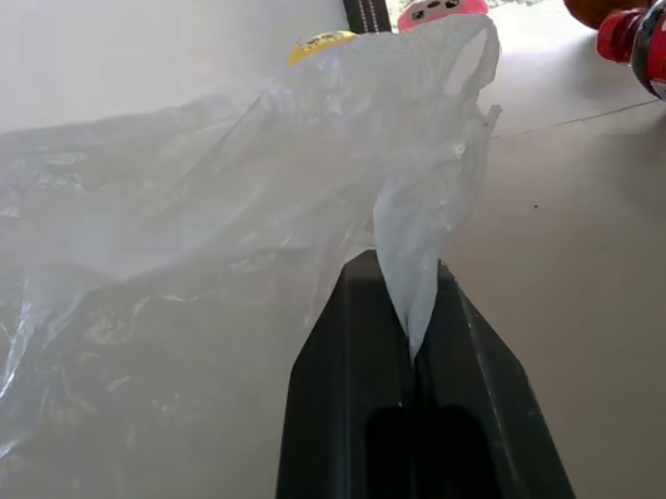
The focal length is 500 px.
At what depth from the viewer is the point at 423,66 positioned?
0.393ft

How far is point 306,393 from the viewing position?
6.2 centimetres

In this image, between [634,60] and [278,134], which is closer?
[278,134]

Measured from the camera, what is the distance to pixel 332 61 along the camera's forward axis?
0.135 meters

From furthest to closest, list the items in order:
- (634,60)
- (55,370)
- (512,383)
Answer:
(634,60) → (55,370) → (512,383)

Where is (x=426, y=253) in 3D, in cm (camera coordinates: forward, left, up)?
(7.5, -1.4, -0.1)

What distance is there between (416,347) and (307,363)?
0.57 inches

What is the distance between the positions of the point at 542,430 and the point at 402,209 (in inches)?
1.51

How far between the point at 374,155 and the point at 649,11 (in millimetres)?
267

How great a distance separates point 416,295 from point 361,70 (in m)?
0.082

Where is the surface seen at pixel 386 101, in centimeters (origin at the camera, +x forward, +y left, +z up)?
(12.4, -1.3, 3.7)

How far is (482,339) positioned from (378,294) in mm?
15

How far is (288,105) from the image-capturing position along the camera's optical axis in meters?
0.136

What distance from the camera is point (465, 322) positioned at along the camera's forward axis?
0.067 meters

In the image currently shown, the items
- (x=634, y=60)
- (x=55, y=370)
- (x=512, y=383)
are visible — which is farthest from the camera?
(x=634, y=60)

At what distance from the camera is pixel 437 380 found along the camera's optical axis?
61 millimetres

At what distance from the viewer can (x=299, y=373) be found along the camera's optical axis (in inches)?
2.55

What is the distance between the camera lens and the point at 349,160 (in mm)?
129

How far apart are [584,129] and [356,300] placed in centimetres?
31.5

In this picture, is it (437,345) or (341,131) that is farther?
(341,131)

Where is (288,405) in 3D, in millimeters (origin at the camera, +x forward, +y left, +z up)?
(62, 6, -20)

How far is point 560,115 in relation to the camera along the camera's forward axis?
13.33 inches

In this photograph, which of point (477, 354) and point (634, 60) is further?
point (634, 60)
